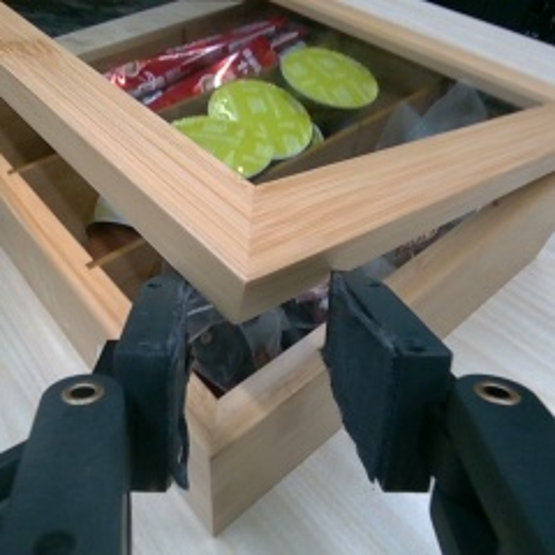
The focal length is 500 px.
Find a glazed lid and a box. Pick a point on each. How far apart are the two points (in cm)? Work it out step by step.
Glazed lid: at (324, 75), depth ≈ 26.4 cm
Box: at (98, 142), depth ≈ 11.3 cm
Gap across the image ≈ 11.3 cm
Depth gap = 26.4 - 11.3 = 15.1 cm
Straight-line distance = √(gap across the image² + depth gap²) = √(11.3² + 15.1²) = 18.9 cm
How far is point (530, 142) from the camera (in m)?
0.18
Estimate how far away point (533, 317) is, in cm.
25.1
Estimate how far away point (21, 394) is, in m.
0.23
